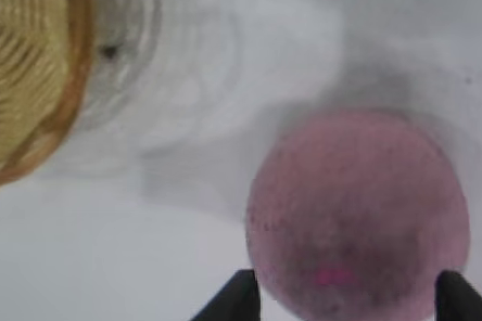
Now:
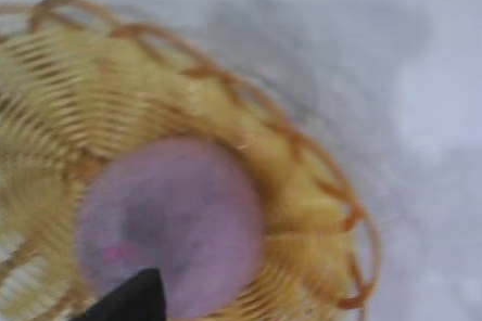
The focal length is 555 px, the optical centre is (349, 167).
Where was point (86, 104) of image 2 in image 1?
out of view
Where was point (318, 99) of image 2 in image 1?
out of view
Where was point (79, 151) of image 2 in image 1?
out of view
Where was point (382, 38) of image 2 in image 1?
out of view
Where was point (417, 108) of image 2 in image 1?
out of view
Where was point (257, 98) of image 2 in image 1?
out of view
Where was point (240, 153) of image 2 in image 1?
out of view
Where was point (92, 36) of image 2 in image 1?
out of view
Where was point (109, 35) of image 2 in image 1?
out of view
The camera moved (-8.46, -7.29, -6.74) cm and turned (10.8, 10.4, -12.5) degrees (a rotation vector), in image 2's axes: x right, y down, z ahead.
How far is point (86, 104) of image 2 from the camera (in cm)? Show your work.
Match in image 1: out of view, so can't triangulate
Estimated depth ≈ 18.9 cm
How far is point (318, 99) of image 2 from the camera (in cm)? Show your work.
Match in image 1: out of view, so can't triangulate
Estimated depth ≈ 20.9 cm
